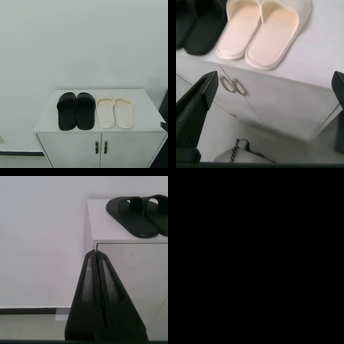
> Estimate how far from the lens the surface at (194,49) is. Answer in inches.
About 15.9 inches.
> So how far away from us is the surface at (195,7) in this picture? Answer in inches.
About 17.1 inches.
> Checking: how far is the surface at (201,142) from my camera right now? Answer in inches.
About 38.9 inches.
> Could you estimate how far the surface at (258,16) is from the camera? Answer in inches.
About 15.7 inches.
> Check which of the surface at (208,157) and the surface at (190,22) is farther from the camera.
The surface at (208,157).
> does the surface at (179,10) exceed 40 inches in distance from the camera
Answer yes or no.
No.
